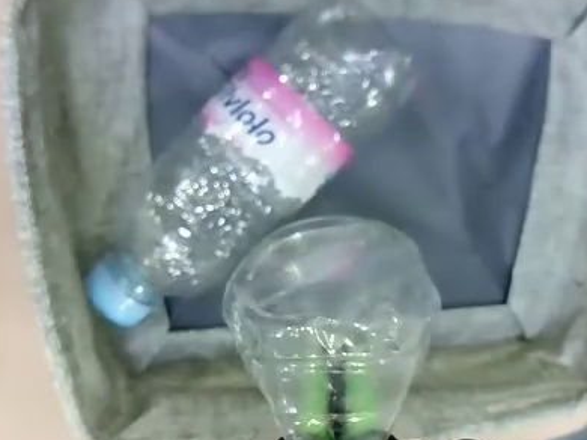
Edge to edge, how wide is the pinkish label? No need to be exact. About 3 centimetres
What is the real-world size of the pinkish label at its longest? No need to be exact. About 5 centimetres
